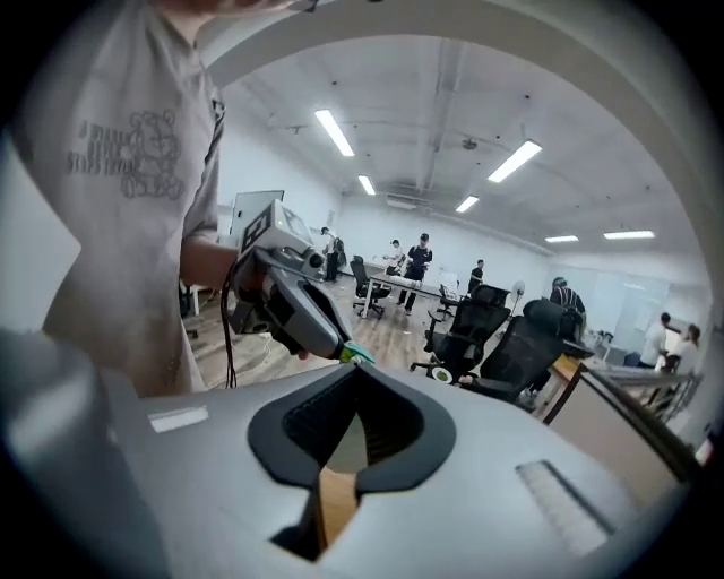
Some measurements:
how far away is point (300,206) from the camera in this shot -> Looks like 418 cm.
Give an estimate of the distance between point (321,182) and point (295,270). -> It's about 554 cm.
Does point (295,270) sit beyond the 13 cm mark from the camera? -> Yes.
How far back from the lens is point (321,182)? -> It's about 470 cm away.
